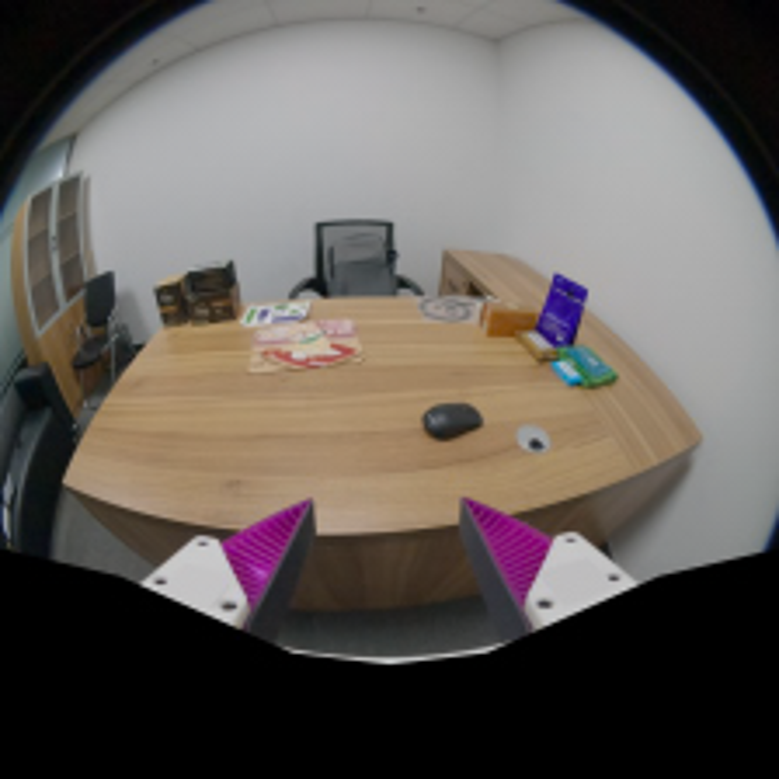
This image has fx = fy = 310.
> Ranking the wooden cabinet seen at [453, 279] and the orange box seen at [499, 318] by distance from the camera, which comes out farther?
wooden cabinet
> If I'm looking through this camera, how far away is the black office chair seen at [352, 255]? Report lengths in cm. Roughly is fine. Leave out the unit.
140
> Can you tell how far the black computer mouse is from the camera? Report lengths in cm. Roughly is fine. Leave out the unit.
49
